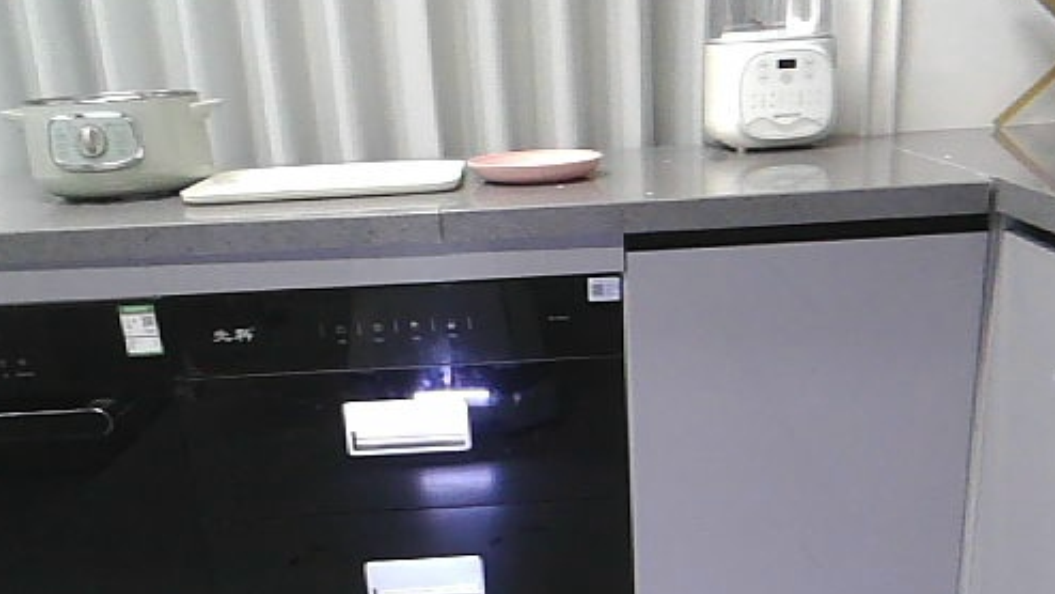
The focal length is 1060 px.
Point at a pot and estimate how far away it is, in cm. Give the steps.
Position in the image: (107, 142)
Edge pixels: (111, 92), (115, 194)
Span in the image = √((115 - 111)² + (194 - 92)²) = 102 px
Actual span ≈ 13.4 cm
Depth = focal length × actual span / span in the image = 1060 × 13.4 / 102 = 139.3 cm
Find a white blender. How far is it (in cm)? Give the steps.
Position in the image: (772, 45)
Edge pixels: (705, 59), (833, 59)
Span in the image = 833 - 705 = 128 px
Actual span ≈ 20.0 cm
Depth = focal length × actual span / span in the image = 1060 × 20.0 / 128 = 165.6 cm
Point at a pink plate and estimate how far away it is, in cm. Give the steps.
Position in the image: (534, 163)
Edge pixels: (470, 166), (596, 166)
Span in the image = 596 - 470 = 126 px
Actual span ≈ 17.7 cm
Depth = focal length × actual span / span in the image = 1060 × 17.7 / 126 = 148.9 cm
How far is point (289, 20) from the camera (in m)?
1.820
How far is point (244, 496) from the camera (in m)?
1.433
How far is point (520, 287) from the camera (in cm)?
133.9
